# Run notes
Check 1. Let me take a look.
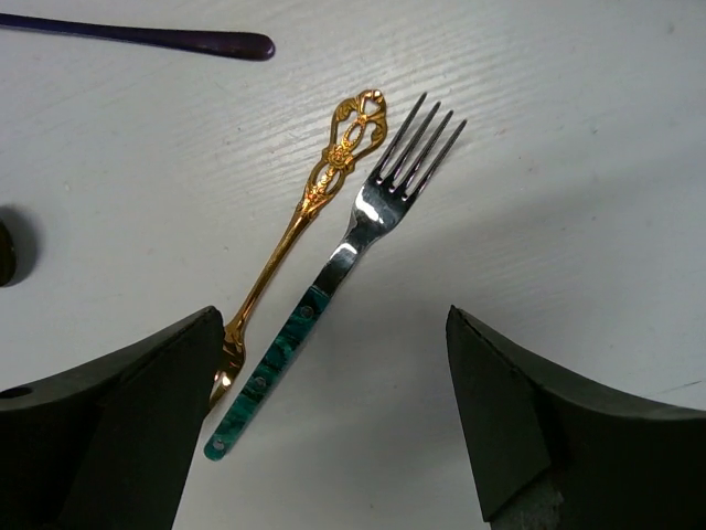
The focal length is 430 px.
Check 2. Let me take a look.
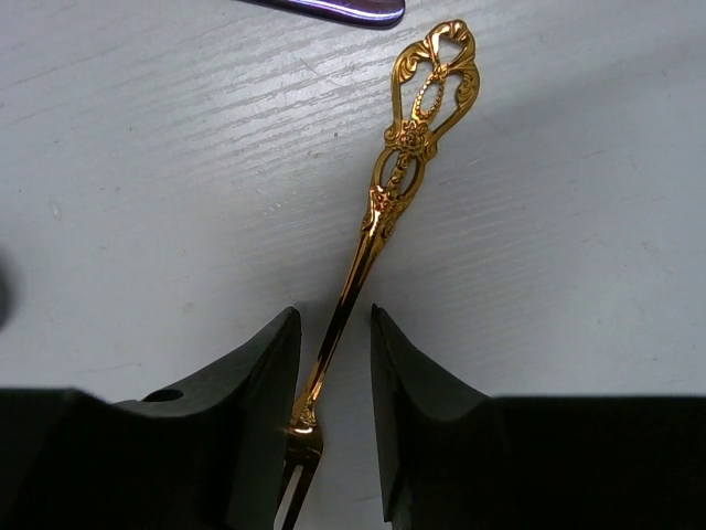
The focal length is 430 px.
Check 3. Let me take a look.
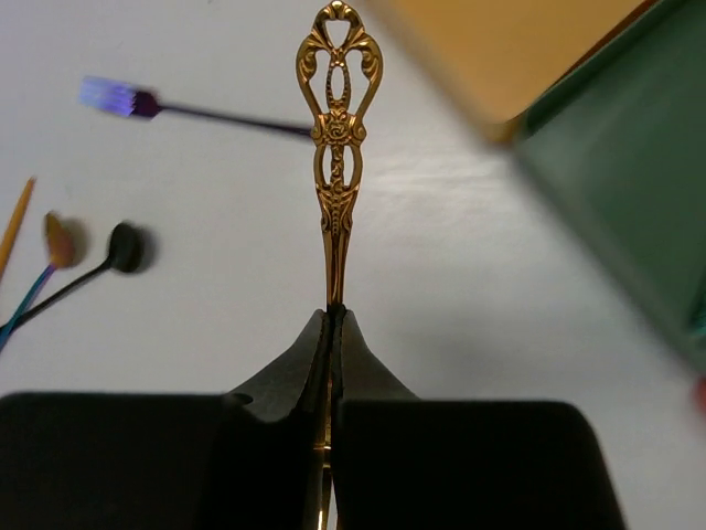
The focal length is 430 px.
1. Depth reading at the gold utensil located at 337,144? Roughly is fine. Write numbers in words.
One hundred twenty-eight millimetres.
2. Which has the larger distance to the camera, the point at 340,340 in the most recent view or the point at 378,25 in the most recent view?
The point at 378,25 in the most recent view.
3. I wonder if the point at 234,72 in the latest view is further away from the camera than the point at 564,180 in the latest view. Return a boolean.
True
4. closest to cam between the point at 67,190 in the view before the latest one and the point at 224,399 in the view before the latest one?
The point at 224,399 in the view before the latest one.
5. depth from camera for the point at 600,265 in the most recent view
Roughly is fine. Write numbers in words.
Two hundred seventy-one millimetres.
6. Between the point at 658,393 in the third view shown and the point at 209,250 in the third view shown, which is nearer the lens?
The point at 658,393 in the third view shown.
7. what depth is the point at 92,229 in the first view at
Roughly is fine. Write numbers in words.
Two hundred twenty-four millimetres.
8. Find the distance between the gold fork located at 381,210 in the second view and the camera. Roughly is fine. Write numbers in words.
One hundred thirty-eight millimetres.
